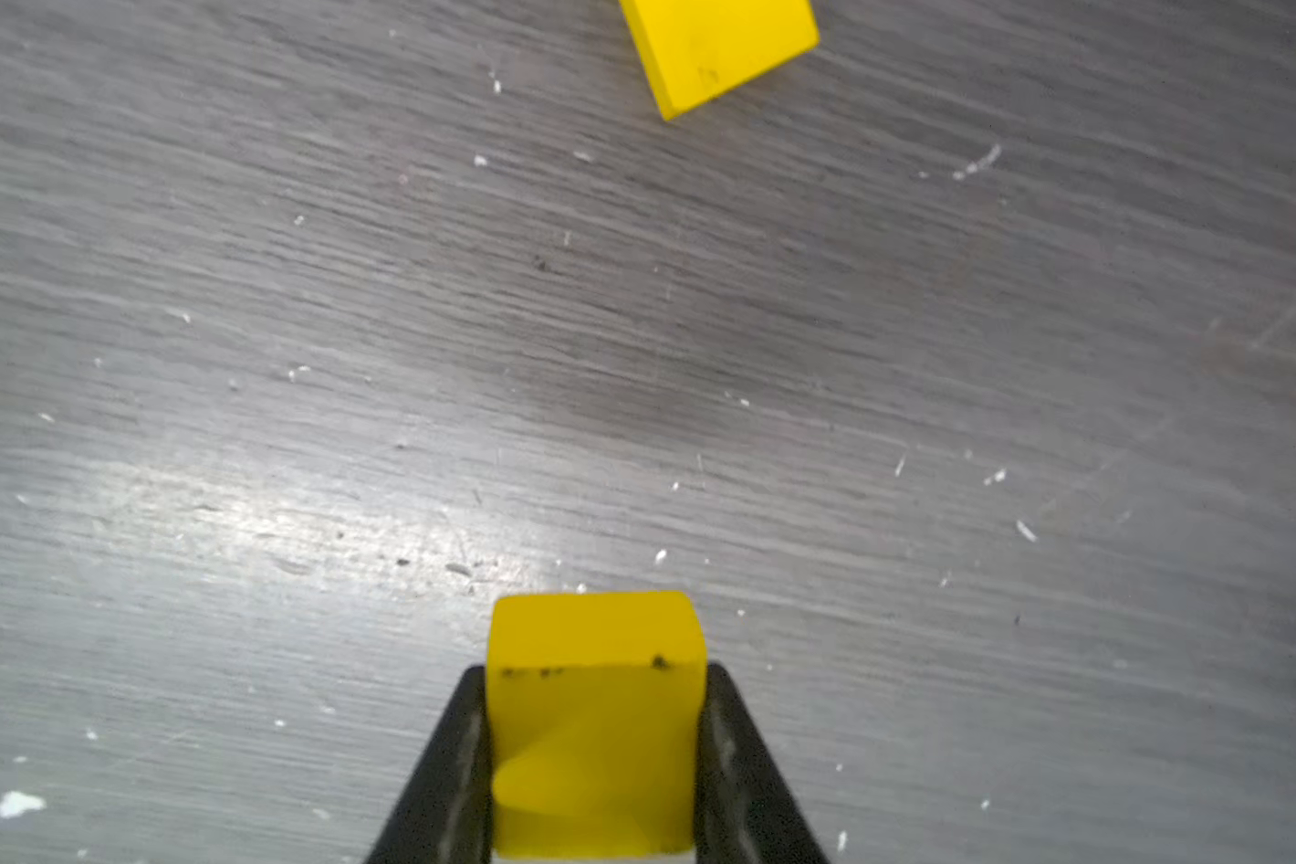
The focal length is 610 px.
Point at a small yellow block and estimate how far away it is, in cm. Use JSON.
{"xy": [591, 661], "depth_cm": 8.0}
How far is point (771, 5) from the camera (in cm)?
11.1
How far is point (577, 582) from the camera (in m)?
0.150
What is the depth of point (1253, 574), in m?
0.161
